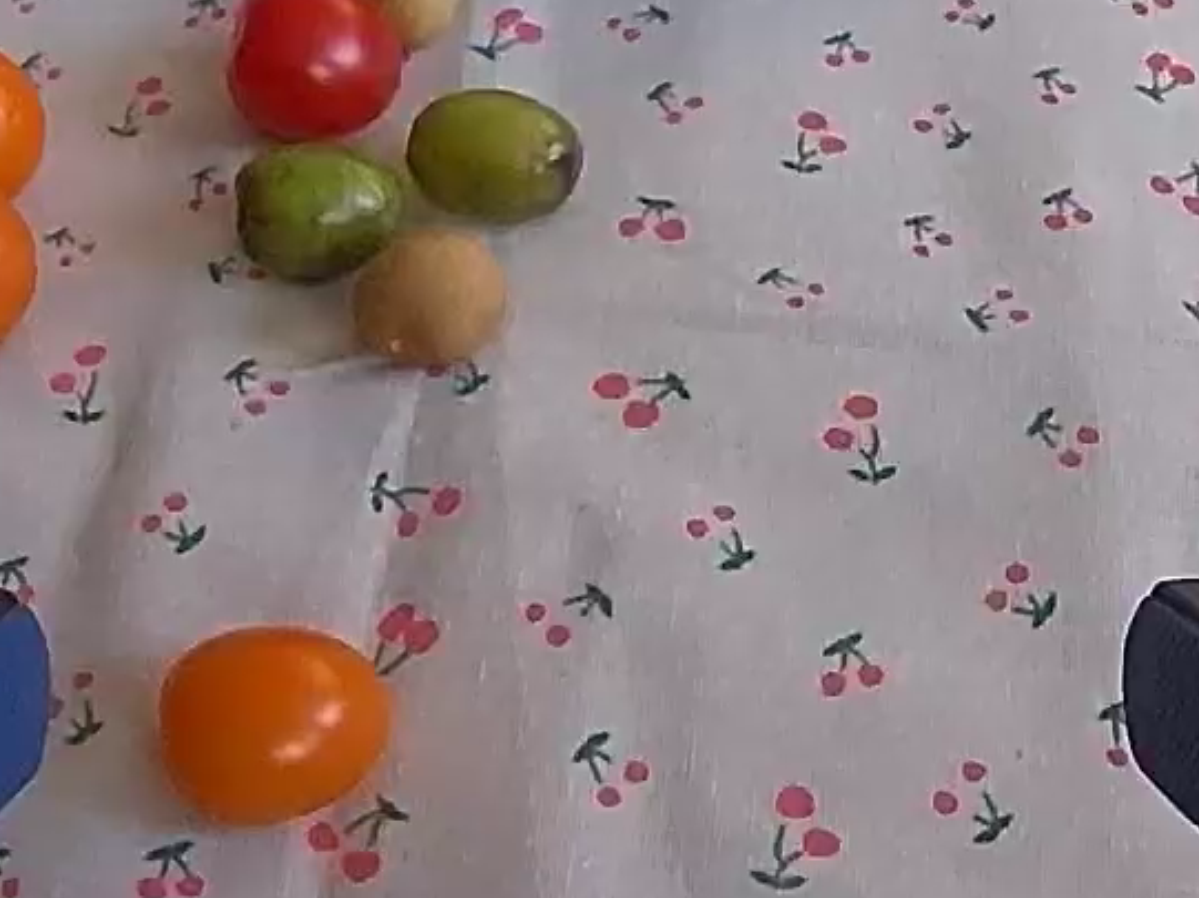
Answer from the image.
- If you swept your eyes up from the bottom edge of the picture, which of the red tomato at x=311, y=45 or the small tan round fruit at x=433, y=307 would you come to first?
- the small tan round fruit
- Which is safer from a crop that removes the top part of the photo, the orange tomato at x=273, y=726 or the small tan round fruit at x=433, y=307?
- the orange tomato
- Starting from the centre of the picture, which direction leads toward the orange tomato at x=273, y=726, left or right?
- left
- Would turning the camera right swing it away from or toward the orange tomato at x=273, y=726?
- away from
